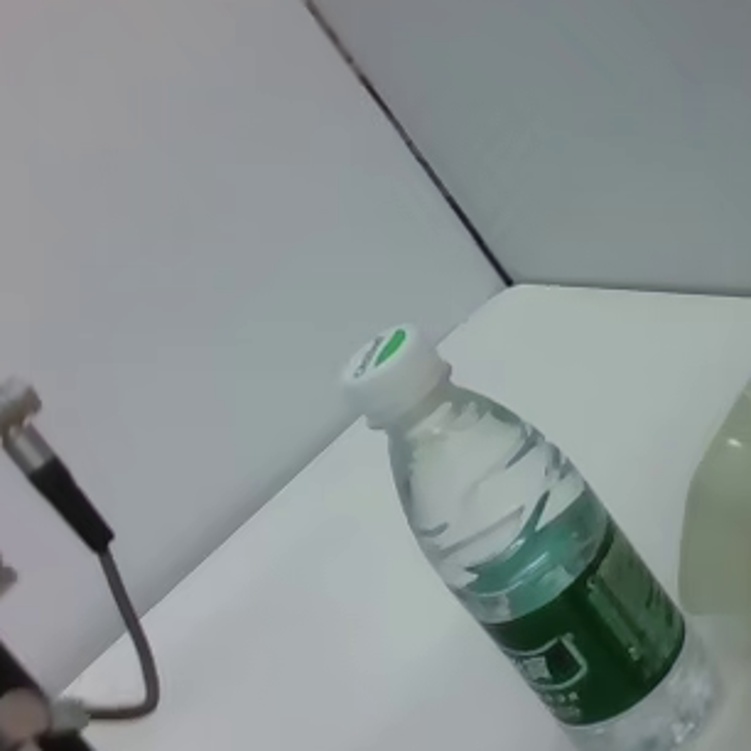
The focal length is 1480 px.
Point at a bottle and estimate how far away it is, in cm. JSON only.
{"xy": [514, 531], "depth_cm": 48.7}
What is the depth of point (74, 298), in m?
0.881
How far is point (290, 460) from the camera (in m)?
0.957
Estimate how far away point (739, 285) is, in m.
0.788
